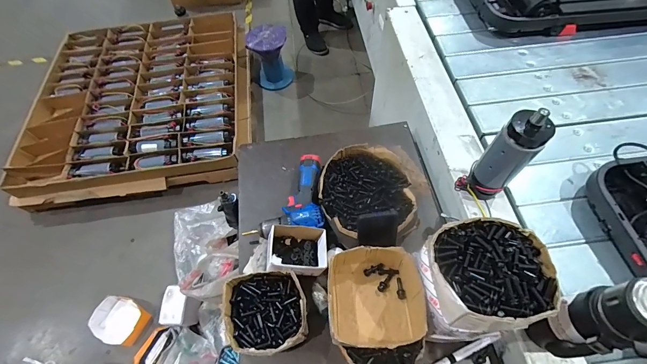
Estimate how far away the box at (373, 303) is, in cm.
53.5
